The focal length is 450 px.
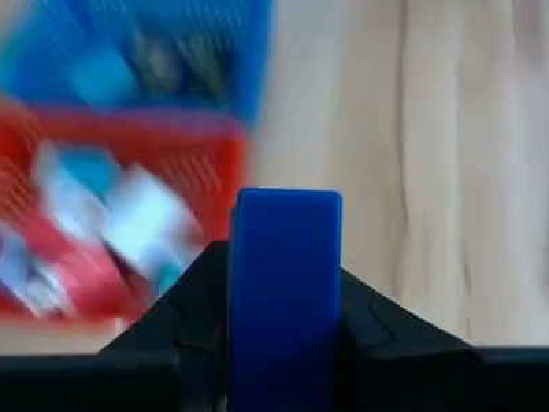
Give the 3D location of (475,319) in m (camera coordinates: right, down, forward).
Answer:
(0.116, 0.066, 0.278)

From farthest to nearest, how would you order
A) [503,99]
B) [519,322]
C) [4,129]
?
1. [503,99]
2. [519,322]
3. [4,129]

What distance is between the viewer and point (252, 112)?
24.9cm

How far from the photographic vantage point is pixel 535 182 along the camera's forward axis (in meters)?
0.32

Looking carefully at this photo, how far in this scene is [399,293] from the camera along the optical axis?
0.28 meters

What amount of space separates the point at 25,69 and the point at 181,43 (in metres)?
0.10

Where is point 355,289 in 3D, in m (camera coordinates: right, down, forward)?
(0.014, 0.014, 0.080)

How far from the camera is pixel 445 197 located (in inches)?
11.98

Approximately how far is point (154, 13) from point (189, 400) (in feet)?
1.03

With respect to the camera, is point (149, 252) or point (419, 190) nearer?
point (149, 252)

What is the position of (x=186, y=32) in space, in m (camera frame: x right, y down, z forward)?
(-0.064, -0.126, 0.314)

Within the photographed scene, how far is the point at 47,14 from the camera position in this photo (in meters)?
0.28

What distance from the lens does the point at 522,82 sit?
0.34 metres

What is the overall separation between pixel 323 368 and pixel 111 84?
237mm

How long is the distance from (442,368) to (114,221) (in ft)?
0.72

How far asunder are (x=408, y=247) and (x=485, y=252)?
0.154 ft

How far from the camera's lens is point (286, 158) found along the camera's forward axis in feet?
1.00

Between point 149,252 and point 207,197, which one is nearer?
point 149,252

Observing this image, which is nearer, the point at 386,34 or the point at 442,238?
the point at 442,238

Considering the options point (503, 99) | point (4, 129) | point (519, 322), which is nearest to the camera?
point (4, 129)

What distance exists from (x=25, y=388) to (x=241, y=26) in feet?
1.00

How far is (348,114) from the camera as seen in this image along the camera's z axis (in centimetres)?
32.1

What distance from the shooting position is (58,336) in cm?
24.6
